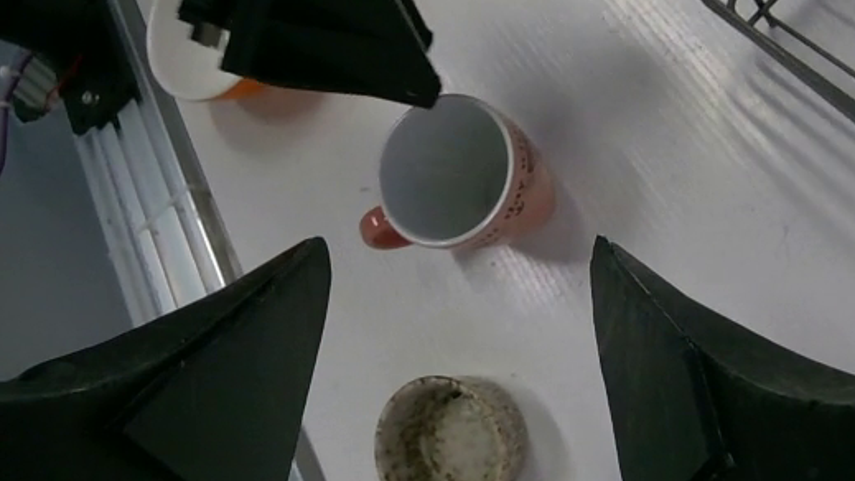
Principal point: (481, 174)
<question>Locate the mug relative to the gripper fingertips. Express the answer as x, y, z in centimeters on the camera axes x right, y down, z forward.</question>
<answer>(-0.9, -1.8, 17.0)</answer>
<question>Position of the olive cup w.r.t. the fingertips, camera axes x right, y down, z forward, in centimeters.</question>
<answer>(-1.2, 12.8, 19.7)</answer>
